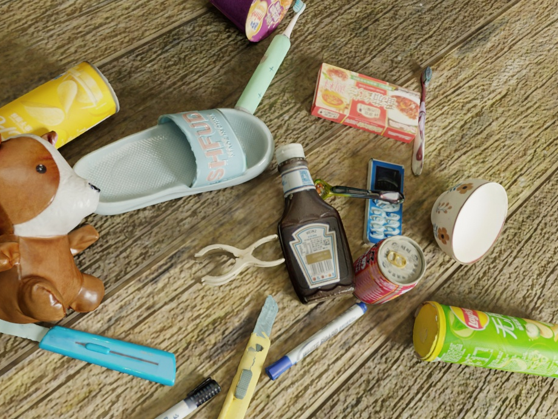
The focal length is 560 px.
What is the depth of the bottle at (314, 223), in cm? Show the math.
Edges: (288, 143), (329, 298)
Physical span across the view ≈ 19.6 cm
Span in pixels = √((329 - 288)² + (298 - 143)²) = 160 px
Depth = focal length · physical span / span in pixels = 560 · 19.6 / 160 = 68.6 cm
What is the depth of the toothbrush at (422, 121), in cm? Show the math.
Edges: (428, 66), (415, 176)
Physical span across the view ≈ 16.1 cm
Span in pixels = √((428 - 415)² + (176 - 66)²) = 111 px
Depth = focal length · physical span / span in pixels = 560 · 16.1 / 111 = 81.2 cm
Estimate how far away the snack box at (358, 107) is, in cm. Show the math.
Edges: (315, 89), (417, 119)
Physical span across the view ≈ 15.2 cm
Span in pixels = √((417 - 315)² + (119 - 89)²) = 106 px
Depth = focal length · physical span / span in pixels = 560 · 15.2 / 106 = 80.3 cm
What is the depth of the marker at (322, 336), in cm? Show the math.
Edges: (268, 375), (365, 304)
Physical span across the view ≈ 14.3 cm
Span in pixels = √((365 - 268)² + (375 - 304)²) = 120 px
Depth = focal length · physical span / span in pixels = 560 · 14.3 / 120 = 66.7 cm
